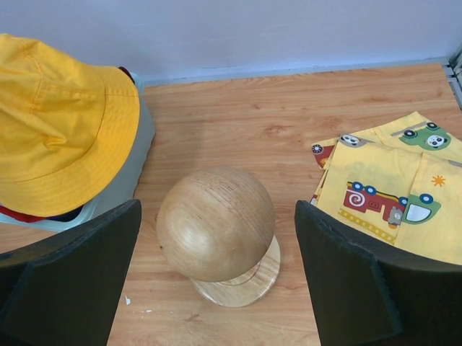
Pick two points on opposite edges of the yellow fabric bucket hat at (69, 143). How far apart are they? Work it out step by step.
True size ≈ 20.4 cm
Opposite edges: (69, 56), (69, 210)
Size in the image = 210 - 56 = 154 px
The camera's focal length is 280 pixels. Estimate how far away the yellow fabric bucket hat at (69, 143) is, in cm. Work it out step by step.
Distance = focal length · true size / size in the image = 280 · 20.4 / 154 = 37.1 cm
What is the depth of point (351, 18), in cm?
55.3
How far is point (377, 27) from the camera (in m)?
0.568
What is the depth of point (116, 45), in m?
0.621
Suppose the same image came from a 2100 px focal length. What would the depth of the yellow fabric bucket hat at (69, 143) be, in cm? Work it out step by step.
Distance = focal length · true size / size in the image = 2100 · 20.4 / 154 = 278.2 cm
